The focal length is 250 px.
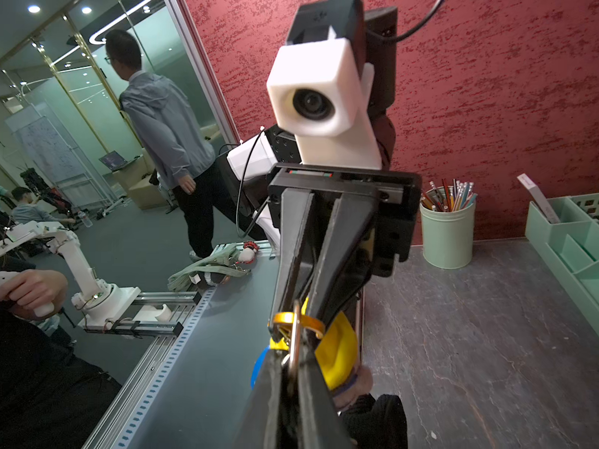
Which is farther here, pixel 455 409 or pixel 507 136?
pixel 507 136

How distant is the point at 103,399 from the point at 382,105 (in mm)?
1016

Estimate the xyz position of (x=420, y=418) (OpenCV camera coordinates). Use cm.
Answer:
(19.5, 29.4, 42.7)

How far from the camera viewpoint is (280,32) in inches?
21.53

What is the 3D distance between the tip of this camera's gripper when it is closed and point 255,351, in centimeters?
56.9

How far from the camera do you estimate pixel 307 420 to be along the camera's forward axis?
0.065m

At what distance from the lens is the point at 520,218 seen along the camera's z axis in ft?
2.192

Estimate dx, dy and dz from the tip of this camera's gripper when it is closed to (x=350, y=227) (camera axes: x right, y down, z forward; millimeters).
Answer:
(31, -47, 38)

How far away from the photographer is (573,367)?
425 millimetres

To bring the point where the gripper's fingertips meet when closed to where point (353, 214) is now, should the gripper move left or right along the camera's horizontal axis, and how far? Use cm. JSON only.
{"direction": "right", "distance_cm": 3.3}

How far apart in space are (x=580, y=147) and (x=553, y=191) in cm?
9.8

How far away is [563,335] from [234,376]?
627 millimetres

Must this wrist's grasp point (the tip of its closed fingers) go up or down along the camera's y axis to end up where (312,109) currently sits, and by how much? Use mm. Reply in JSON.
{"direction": "up", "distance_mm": 101}

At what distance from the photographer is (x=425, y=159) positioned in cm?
63.4

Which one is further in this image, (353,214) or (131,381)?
(131,381)

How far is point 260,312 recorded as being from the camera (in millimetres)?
693

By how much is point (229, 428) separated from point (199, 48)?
0.783 metres

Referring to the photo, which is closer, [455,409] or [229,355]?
[455,409]

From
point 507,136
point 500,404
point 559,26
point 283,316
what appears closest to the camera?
point 283,316

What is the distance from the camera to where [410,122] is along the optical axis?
0.594 metres

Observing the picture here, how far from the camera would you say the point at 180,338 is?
703mm

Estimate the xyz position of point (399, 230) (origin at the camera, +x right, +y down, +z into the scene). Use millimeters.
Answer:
(65, 4, 171)

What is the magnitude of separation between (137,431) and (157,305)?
0.369m

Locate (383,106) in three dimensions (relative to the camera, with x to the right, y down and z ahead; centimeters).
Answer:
(6.3, -8.4, 19.3)

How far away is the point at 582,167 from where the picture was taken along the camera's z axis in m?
0.577

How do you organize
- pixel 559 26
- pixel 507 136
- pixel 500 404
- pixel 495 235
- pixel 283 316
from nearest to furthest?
pixel 283 316
pixel 500 404
pixel 559 26
pixel 507 136
pixel 495 235

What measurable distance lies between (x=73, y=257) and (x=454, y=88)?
1013 millimetres
